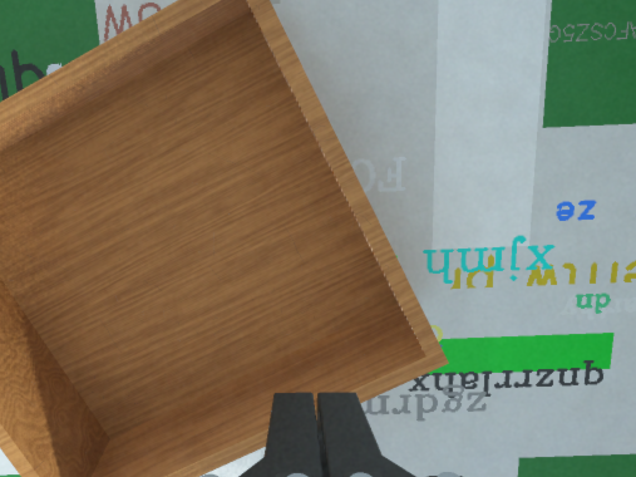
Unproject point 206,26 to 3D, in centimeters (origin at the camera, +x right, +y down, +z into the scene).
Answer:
(-4.4, -8.3, 21.2)

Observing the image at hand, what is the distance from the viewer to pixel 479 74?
247 millimetres

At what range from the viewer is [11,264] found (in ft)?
0.831

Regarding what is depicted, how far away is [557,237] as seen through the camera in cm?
26.9

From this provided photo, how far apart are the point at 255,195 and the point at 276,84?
5.0 cm

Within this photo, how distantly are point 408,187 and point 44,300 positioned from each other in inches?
7.14

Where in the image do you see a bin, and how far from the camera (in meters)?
(144, 256), 0.256 meters

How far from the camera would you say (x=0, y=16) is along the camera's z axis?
8.94 inches

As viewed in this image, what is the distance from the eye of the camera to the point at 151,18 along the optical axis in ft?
0.585

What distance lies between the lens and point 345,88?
0.245 m

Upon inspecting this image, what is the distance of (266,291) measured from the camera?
0.265m

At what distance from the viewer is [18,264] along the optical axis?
25.3 centimetres

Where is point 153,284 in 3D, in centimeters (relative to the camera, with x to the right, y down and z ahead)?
(-7.9, 2.2, 26.0)
